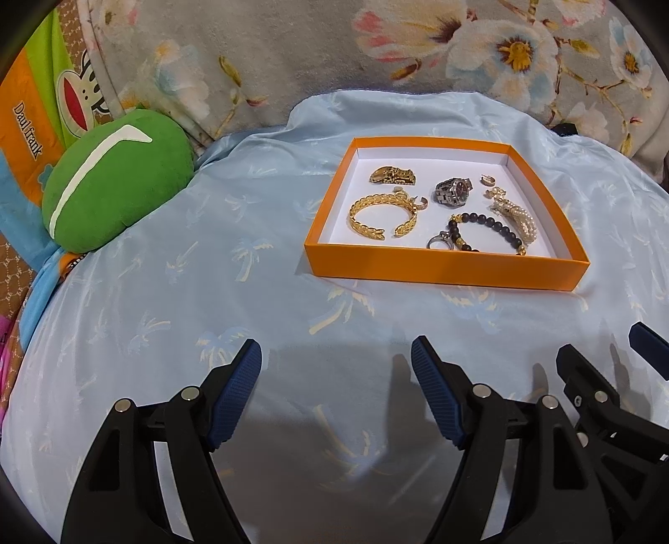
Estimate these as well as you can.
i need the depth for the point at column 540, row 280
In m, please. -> Around 0.134 m.
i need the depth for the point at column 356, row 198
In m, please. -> Around 0.249 m.
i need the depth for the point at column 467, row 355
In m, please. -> Around 0.124 m.
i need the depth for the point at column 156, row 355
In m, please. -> Around 0.153 m.
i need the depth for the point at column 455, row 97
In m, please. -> Around 0.293 m.
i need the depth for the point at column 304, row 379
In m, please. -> Around 0.132 m.
